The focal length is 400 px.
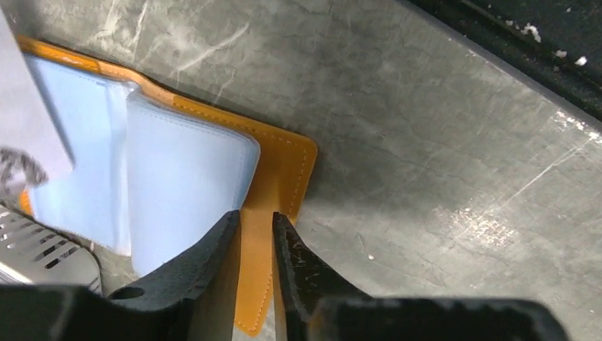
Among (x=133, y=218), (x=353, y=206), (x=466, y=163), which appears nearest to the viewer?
(x=466, y=163)

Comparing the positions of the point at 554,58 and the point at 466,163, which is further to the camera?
the point at 466,163

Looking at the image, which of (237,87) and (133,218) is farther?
(133,218)

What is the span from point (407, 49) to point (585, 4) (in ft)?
0.140

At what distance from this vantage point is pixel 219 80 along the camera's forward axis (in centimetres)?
14.9

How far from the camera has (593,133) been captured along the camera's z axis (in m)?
0.114

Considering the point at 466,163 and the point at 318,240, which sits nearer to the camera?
the point at 466,163

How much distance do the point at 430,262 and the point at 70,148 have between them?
0.544 ft

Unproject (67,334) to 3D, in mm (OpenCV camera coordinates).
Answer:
(-19, 13, 31)

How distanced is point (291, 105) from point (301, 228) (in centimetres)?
5.2

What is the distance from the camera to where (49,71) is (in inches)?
6.39

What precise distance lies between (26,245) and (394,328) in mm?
253

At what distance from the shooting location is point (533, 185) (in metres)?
0.125

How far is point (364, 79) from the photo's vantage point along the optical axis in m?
0.129

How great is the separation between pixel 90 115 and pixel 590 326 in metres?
0.207

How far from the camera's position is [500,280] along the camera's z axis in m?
0.142

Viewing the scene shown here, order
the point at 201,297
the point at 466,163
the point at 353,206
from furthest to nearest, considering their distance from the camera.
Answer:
1. the point at 353,206
2. the point at 466,163
3. the point at 201,297

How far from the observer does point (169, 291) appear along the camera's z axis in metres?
0.074

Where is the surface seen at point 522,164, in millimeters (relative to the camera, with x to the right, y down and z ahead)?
(66, -2, 123)

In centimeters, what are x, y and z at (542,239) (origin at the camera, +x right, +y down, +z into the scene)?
(7.7, 2.2, 13.1)

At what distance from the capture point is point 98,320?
0.036 meters

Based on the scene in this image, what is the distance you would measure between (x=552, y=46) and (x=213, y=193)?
0.121m

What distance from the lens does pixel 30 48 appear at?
168 millimetres
